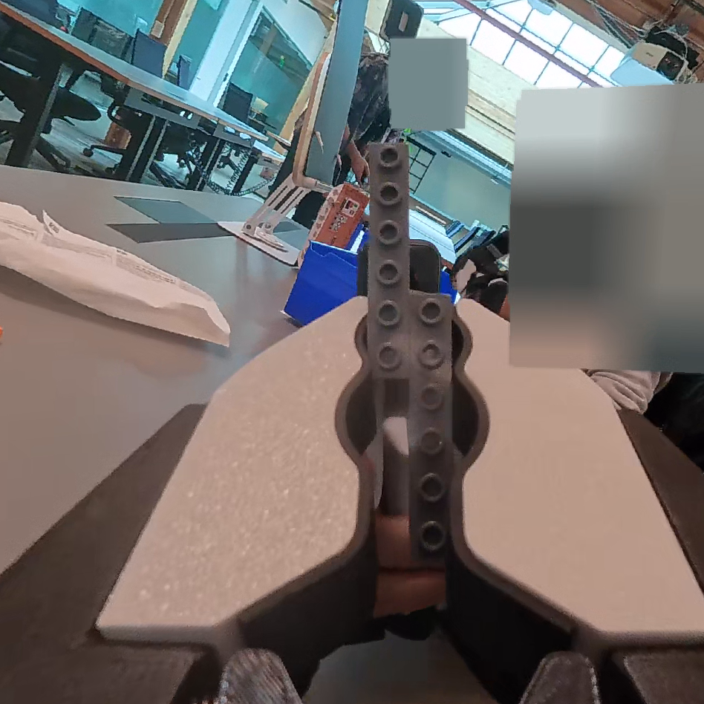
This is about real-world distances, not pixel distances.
Measure the point at (223, 624) to the point at (313, 303), straight line. Say it as you would aloud.
seven hundred forty-four millimetres
Between the point at (249, 463) and the point at (223, 624), which is at greater depth?
the point at (249, 463)
Where along the depth axis is the point at (192, 204), counting from the camera? Say it as you would aloud.
one thousand two hundred thirty-eight millimetres
Give me the range from the camera to the point at (217, 579). Say it as you would aloud.
seventy millimetres
Taking the point at (295, 634) as the reference, how far behind it is the point at (313, 303) in depth? Say it as you would aloud.
seven hundred thirty-three millimetres
how far is the point at (295, 634) from the point at (192, 204) in real life
Say it as you would aloud.
one thousand two hundred forty-nine millimetres
What's the camera's distance to the point at (66, 48)? Say it as you would aloud.
three thousand one hundred fifty millimetres
Distance between the point at (249, 463) and the point at (66, 48) please
Say it as you would aloud.
three thousand six hundred eighty millimetres
